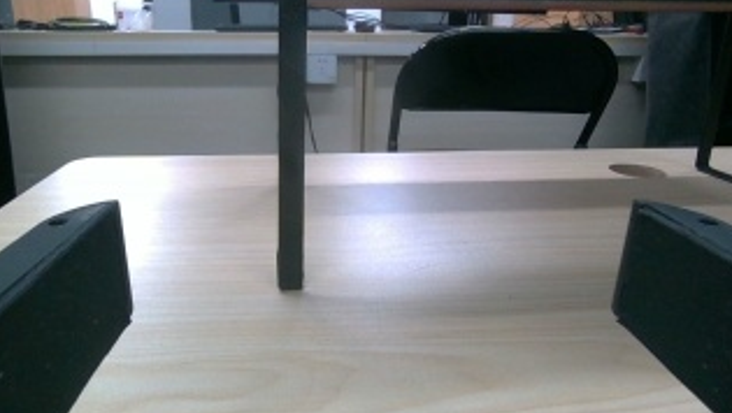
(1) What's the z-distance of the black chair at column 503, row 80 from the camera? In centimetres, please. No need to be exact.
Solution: 96 cm.
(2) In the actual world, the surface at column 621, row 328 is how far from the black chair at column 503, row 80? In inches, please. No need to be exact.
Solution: 32 in.
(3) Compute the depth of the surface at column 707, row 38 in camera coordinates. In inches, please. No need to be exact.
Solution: 52 in.
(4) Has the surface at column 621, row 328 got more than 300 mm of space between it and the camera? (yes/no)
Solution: No.
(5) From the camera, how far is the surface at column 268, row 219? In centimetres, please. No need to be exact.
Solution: 33 cm.
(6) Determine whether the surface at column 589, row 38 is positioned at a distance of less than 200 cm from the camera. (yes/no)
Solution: Yes.
